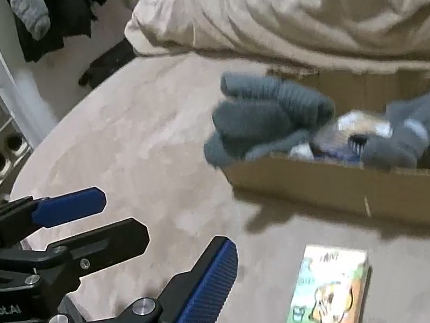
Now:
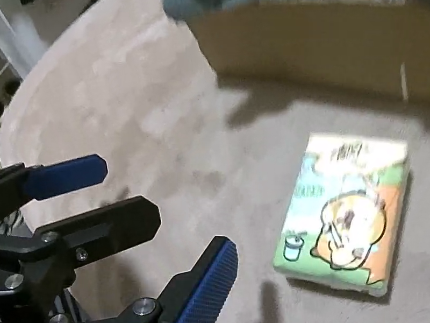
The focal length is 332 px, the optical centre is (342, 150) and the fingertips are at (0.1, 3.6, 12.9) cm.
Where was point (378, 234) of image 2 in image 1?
[348, 306]
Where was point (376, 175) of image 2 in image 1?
[347, 272]
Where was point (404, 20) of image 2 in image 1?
[364, 176]
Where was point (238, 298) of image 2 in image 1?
out of view
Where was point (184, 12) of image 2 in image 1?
[219, 161]
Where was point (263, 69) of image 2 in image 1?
[268, 189]
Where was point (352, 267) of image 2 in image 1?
out of view
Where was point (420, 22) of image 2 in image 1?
[374, 177]
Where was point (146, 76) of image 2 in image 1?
[172, 180]
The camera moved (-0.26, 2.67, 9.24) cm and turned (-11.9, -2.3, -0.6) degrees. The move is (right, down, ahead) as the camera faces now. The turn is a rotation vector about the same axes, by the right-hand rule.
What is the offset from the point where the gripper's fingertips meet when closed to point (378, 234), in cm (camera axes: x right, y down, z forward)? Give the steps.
Match in image 1: (348, 306)
Lens distortion: large, but it has little effect on this depth
Without the rotation = (348, 306) rotated by (11.9, 2.3, 0.6) degrees = (359, 229)
Shift in x = 359 − 378 = -19 px
Pixels from centre = 359 − 342 = 17 px
Depth = (focal length × move right − pixels from centre × move ahead) ÷ shift = (332 × (-0.26) − 17 × 9.24) ÷ (-19) = (-86.32 − 157.08) ÷ (-19) = -243.4 ÷ (-19) = 12.8 cm
Right of the camera = (x − centre x) × depth ÷ focal length = (378 − 342) × 12.8 ÷ 332 = 1.4 cm
Down from the camera = (y − centre y) × depth ÷ focal length = (234 − 150) × 12.8 ÷ 332 = 3.2 cm
From the fingertips = (right, down, depth) − fingertips = (1.4, 3.2, 12.8) − (0.1, 3.6, 12.9) = (1.3, -0.4, -0.1) cm
Would the fingertips close on that exact spot? yes
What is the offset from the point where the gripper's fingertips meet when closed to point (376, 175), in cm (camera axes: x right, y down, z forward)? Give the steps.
Match in image 1: (347, 272)
Lens distortion: too large to triangulate
Estimated depth ≈ 13.4 cm
Right of the camera = (x − centre x) × depth ÷ focal length = (376 − 342) × 13.4 ÷ 332 = 1.4 cm
Down from the camera = (y − centre y) × depth ÷ focal length = (175 − 150) × 13.4 ÷ 332 = 1.0 cm
From the fingertips = (right, down, depth) − fingertips = (1.4, 1.0, 13.4) − (0.1, 3.6, 12.9) = (1.3, -2.6, 0.5) cm
Would the fingertips close on that exact spot? no
